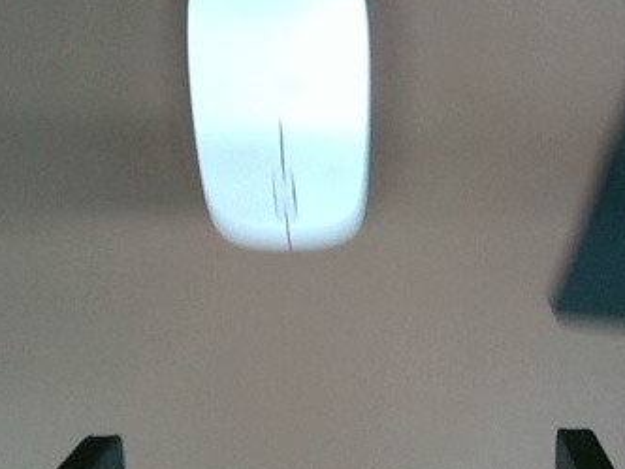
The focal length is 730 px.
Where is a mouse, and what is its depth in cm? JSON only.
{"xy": [281, 87], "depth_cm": 24.9}
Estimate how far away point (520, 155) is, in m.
0.282
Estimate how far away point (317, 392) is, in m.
0.330
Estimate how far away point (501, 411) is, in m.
0.347
